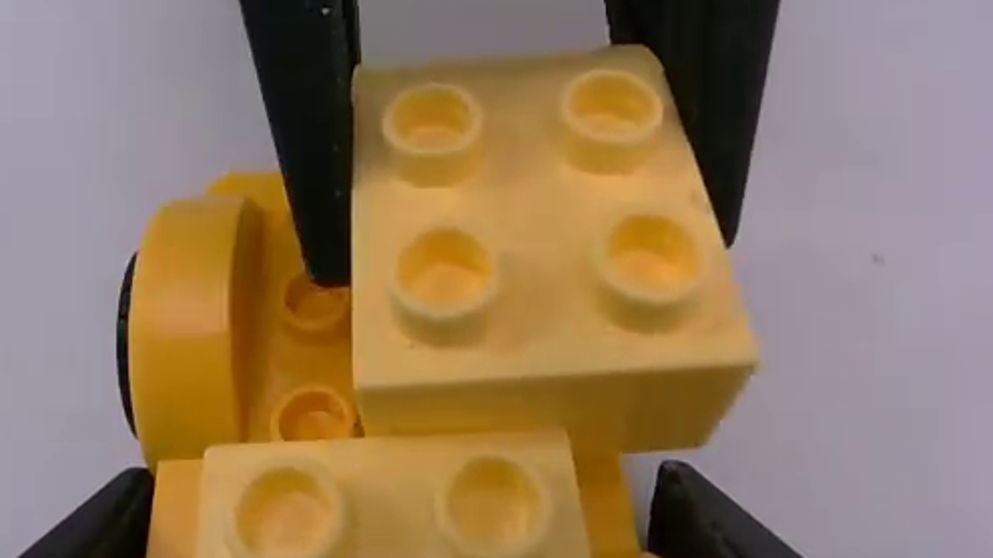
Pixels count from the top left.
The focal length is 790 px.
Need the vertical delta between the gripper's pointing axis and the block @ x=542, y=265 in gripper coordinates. Approximately 1.5 inches up.
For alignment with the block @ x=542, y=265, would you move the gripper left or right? It's right for the block @ x=542, y=265.
